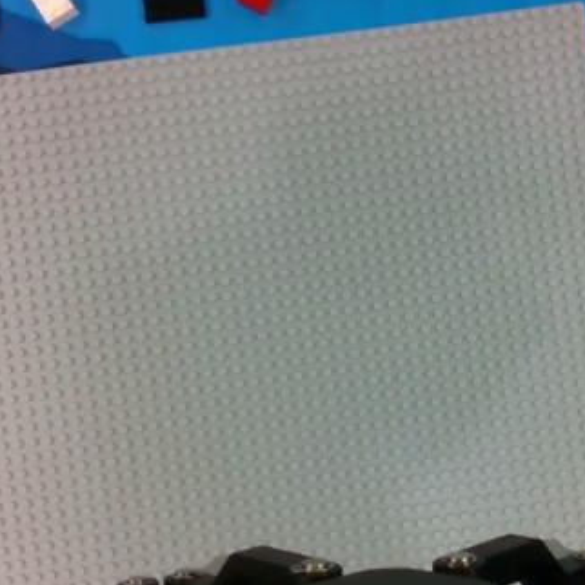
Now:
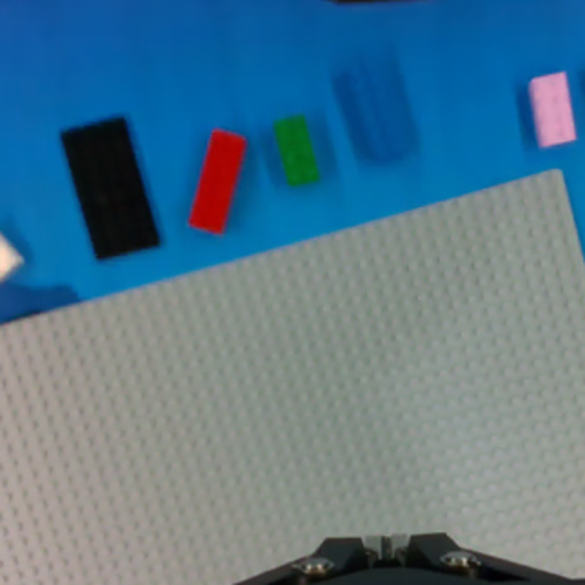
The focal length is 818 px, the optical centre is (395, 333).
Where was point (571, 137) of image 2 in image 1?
out of view
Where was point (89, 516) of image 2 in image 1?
[96, 263]
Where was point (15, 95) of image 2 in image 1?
out of view
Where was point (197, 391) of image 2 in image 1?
[217, 159]
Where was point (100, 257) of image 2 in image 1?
[149, 19]
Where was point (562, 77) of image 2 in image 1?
out of view
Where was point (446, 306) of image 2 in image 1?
[461, 113]
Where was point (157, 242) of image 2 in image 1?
[203, 14]
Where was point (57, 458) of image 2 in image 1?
[75, 202]
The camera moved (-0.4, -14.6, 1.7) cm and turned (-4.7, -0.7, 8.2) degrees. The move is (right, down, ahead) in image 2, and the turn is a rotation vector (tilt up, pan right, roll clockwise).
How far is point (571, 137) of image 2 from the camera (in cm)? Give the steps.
In image 1: out of view, so can't triangulate
Depth: about 40.3 cm
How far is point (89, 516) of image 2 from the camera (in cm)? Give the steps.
In image 1: (96, 263)
Lens distortion: small
Without the rotation = (96, 263) rotated by (4.7, 0.7, -8.2) degrees = (93, 239)
Shift in y = 239 - 516 = -277 px
Pixels from centre = 239 - 333 = -94 px
Depth = (focal length * move down - pixels from centre * move ahead) / shift = (818 * (-14.6) - (-94) * 1.7) / (-277) = (-11942.8 - (-159.8)) / (-277) = -11783 / (-277) = 42.5 cm
